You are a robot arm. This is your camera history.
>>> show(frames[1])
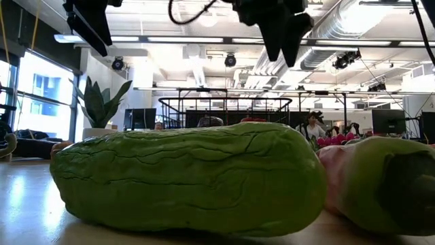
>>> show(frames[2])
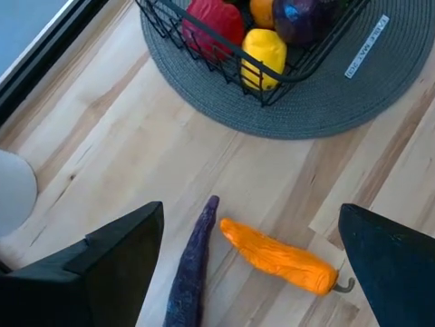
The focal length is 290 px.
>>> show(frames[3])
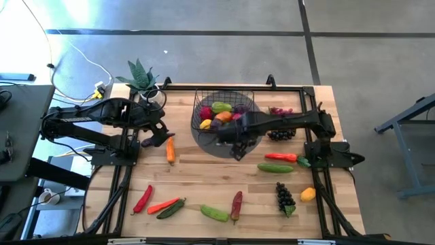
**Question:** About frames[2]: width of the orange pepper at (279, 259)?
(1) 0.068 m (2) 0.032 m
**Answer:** 2

